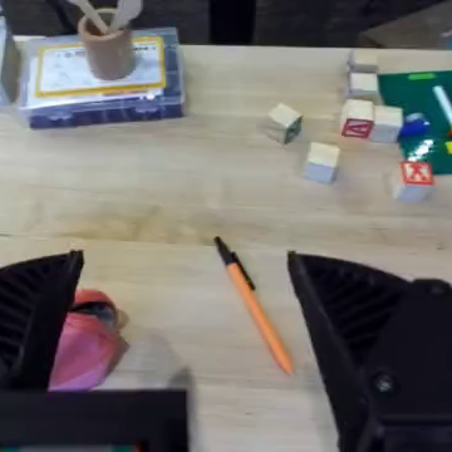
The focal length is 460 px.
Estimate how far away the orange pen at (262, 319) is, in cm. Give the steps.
Real size ≈ 14.5 cm
Opposite edges: (217, 237), (291, 372)
Size in the image = √((291 − 217)² + (372 − 237)²) = 154 px
Depth = focal length × real size ÷ size in the image = 460 × 14.5 ÷ 154 = 43.3 cm
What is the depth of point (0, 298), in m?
0.15
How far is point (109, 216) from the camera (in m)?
0.50
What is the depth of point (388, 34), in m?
1.81
